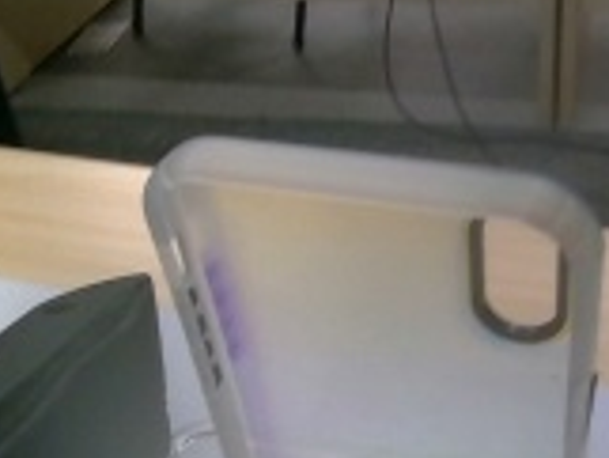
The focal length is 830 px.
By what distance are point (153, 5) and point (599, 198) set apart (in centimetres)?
130.1

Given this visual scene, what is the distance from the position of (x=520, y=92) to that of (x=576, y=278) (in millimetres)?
1608

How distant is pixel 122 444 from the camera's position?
0.087 metres

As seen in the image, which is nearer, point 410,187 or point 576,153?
point 410,187

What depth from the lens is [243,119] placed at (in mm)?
1742

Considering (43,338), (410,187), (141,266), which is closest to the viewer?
(43,338)

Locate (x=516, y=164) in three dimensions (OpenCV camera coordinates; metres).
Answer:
(0.393, -0.120, 1.488)

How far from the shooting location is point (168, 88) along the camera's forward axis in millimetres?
1881

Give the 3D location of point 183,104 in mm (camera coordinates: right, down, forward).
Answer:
(-243, -262, 1828)

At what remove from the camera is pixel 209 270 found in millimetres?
147

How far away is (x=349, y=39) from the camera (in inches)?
75.46

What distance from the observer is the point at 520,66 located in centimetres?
172.0

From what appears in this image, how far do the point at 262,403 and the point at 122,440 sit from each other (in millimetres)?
83

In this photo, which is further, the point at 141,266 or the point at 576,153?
the point at 576,153

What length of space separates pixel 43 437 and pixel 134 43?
2069 millimetres

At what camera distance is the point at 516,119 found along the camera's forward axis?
5.194 ft

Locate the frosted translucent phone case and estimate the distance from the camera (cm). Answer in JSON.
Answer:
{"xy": [391, 406], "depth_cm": 15.8}

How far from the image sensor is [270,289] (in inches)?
5.74
